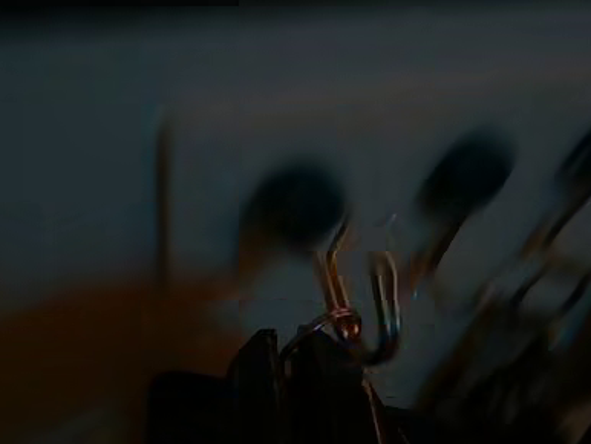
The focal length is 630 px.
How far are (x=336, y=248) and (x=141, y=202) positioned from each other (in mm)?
42

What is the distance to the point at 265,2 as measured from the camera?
103 mm

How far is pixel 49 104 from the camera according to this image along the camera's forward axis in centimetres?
9.2

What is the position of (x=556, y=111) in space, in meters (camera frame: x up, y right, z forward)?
(0.025, 0.059, 0.151)

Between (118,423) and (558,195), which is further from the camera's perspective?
(558,195)

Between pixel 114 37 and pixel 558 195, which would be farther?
pixel 558 195

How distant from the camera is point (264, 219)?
122 mm

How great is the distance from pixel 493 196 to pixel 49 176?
0.105 m

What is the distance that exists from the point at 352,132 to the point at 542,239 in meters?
0.086

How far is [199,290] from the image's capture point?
124mm

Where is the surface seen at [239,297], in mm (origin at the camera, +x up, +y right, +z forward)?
(-15, -11, 126)

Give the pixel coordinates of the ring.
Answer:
(342,320)

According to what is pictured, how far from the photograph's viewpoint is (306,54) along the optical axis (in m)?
0.110

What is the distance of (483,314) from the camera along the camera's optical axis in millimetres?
180

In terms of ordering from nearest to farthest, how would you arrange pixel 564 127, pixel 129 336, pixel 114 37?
pixel 114 37, pixel 129 336, pixel 564 127

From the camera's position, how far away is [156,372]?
0.419 ft

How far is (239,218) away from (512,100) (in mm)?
66

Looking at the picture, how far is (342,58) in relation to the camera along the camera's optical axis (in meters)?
0.115
